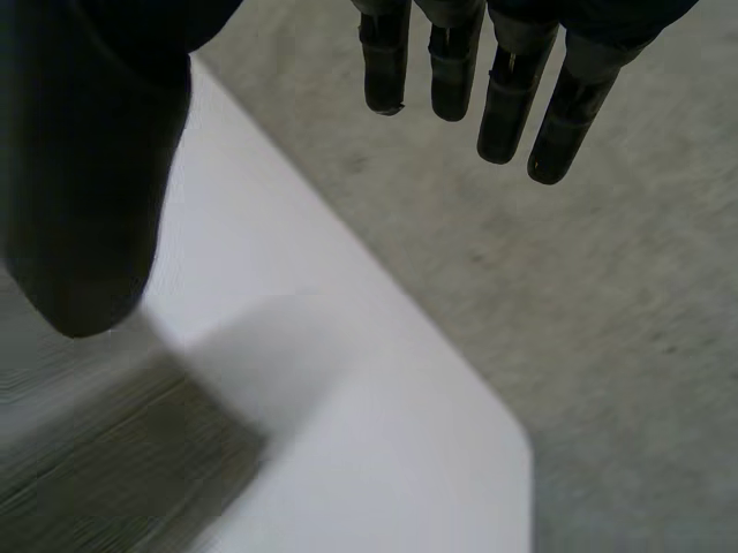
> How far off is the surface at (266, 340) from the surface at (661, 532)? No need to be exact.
about 60 cm
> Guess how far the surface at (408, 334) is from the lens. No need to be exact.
about 58 cm
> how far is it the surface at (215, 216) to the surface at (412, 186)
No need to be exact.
about 26 cm
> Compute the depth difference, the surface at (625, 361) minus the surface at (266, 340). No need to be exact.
about 14 cm
